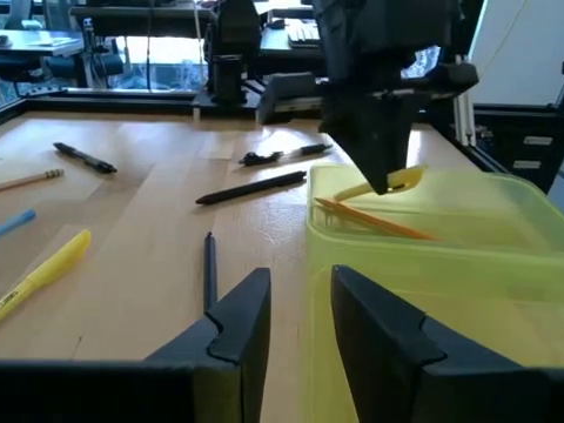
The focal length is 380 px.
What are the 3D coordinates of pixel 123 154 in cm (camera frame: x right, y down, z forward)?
(-21.7, -7.8, 50.6)

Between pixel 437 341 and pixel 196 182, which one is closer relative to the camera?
pixel 437 341

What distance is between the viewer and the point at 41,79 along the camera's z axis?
2517 mm

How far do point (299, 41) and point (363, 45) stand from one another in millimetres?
701

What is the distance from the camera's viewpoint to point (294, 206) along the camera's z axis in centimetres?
40.8

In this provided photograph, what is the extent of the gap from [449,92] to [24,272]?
38.8 centimetres

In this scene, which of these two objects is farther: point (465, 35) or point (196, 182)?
point (465, 35)

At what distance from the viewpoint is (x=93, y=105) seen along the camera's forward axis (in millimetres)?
668

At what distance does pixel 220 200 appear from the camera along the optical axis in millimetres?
404

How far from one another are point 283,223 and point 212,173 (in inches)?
5.56

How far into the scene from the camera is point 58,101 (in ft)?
2.177

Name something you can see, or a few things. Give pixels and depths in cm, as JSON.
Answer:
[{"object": "black pen", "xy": [209, 269], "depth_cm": 29.8}, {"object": "yellow highlighter", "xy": [22, 291], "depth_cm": 25.6}]

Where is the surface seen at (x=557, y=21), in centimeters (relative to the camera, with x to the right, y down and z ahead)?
(160.2, -110.9, 234.9)

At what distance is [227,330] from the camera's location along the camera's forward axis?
2.60 inches

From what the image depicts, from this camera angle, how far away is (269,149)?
1.797ft

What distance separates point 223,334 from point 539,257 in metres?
0.309

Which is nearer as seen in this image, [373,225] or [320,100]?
[320,100]

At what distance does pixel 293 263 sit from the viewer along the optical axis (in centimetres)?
32.2
